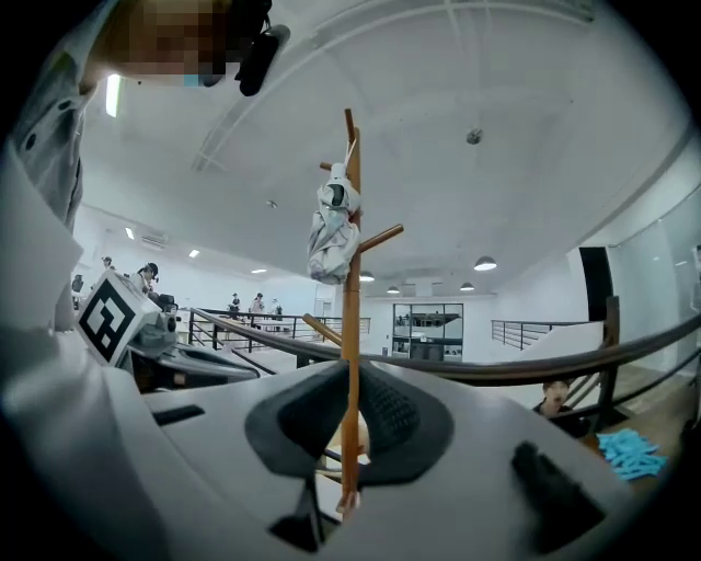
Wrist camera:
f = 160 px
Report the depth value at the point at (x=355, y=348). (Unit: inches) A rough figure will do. Estimated at 10 in.
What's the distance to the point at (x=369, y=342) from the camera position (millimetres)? Roughly 8023 mm from the viewpoint.
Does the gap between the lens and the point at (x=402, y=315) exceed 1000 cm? Nope.
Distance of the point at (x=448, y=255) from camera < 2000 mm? Nope.
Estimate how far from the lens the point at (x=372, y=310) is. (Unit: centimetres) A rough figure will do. It's 836 cm away.
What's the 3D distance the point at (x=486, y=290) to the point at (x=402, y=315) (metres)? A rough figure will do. Estimated: 4.00 m.
